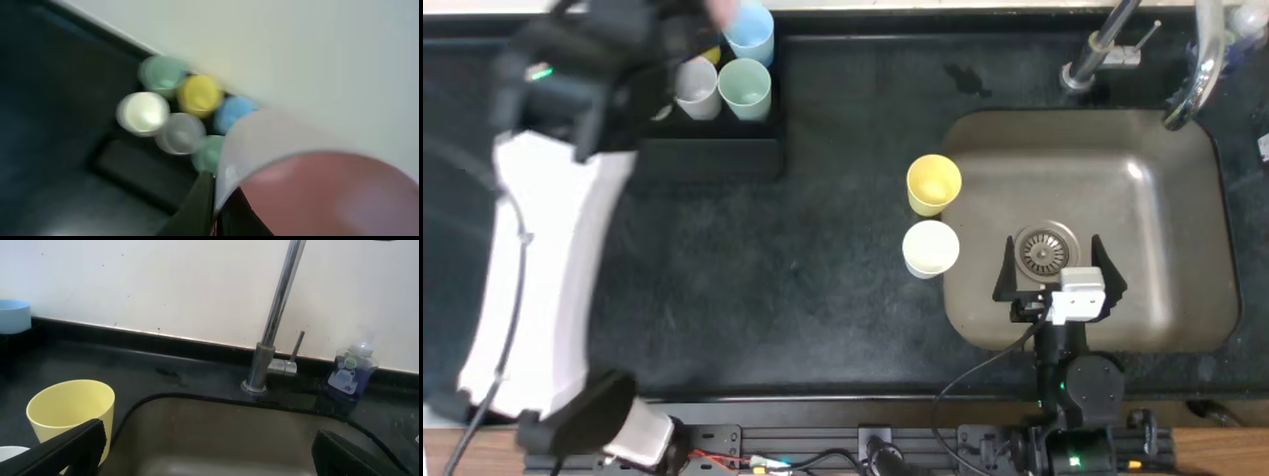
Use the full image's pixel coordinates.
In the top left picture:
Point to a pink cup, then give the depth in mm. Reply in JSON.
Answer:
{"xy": [314, 190], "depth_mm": 125}

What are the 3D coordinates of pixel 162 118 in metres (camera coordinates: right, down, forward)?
(-0.076, 0.000, 0.383)

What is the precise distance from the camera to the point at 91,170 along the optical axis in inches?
15.80

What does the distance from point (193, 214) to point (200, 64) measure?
1.212ft

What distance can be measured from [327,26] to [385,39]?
0.218 ft

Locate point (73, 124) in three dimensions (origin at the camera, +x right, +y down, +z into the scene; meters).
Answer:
(-0.262, 0.013, 0.421)

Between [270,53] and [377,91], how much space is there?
0.511ft

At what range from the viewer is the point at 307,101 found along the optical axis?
35.7 centimetres

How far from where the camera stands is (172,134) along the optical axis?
0.380 meters

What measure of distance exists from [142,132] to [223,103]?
16.5cm

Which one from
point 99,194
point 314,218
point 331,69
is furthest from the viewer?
point 99,194

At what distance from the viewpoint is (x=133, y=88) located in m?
0.468

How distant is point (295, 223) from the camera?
0.417ft

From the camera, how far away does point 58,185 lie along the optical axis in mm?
382

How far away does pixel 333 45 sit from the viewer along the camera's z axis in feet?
0.918

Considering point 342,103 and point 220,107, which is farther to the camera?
point 220,107

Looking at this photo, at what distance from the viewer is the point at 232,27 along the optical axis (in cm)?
32.1

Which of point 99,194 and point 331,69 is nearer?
point 331,69
